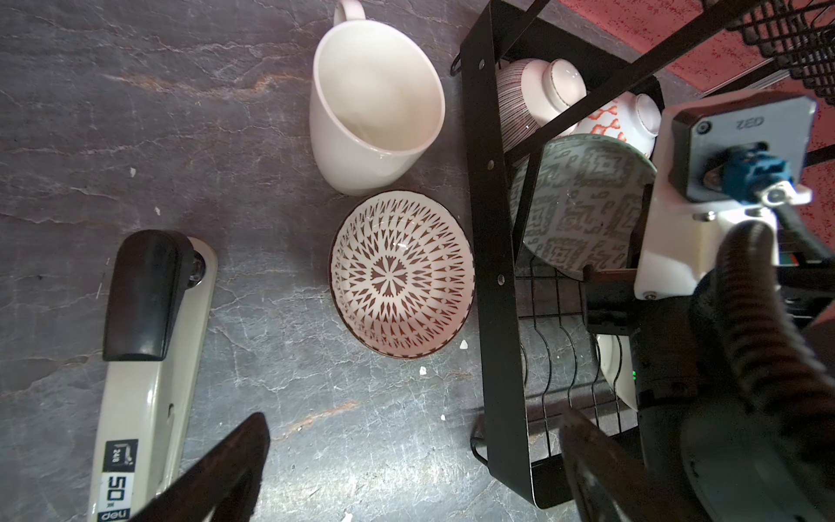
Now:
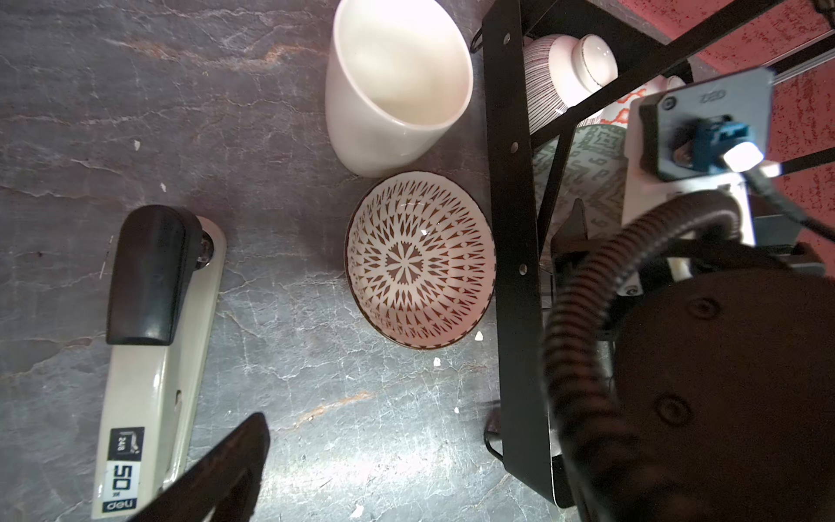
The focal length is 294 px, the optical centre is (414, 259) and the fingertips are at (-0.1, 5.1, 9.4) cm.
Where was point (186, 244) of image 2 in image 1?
[179, 265]
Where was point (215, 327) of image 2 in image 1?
[207, 342]
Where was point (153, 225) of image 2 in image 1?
[148, 250]
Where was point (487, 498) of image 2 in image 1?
[475, 503]
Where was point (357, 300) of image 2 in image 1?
[341, 314]
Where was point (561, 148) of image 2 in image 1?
[531, 167]
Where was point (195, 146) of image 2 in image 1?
[188, 171]
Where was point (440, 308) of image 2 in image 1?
[423, 319]
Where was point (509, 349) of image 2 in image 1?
[490, 356]
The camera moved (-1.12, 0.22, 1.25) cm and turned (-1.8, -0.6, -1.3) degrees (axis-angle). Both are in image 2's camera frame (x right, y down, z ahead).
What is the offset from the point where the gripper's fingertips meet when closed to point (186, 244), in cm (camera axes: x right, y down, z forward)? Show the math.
Match in image 1: (179, 265)
Lens distortion: small
With the camera's turn undone = (179, 265) rotated by (1.8, 0.6, 1.3) degrees = (184, 250)
Parallax in y = 250 − 244 = 6 px, too small to triangulate
Depth ≈ 14.8 cm
Right of the camera = (x − centre x) × depth ÷ focal length = (186 − 414) × 14.8 ÷ 294 = -11.5 cm
Down from the camera = (y − centre y) × depth ÷ focal length = (244 − 259) × 14.8 ÷ 294 = -0.8 cm
From the fingertips = (right, down, depth) − fingertips = (-11.5, -0.8, 14.8) − (-0.1, 5.1, 9.4) = (-11.4, -5.9, 5.4) cm
Is that point where the fingertips would close? no
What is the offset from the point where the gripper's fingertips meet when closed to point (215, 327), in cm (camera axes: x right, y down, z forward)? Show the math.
Match in image 1: (207, 342)
Lens distortion: small
With the camera's turn undone = (207, 342) rotated by (1.8, 0.6, 1.3) degrees = (212, 327)
Parallax in x = 212 − 215 = -3 px, too small to triangulate
Depth ≈ 19.6 cm
Right of the camera ≈ -13.3 cm
Down from the camera ≈ 4.3 cm
From the fingertips = (right, down, depth) − fingertips = (-13.3, 4.3, 19.6) − (-0.1, 5.1, 9.4) = (-13.2, -0.8, 10.2) cm
Is that point where the fingertips would close? no
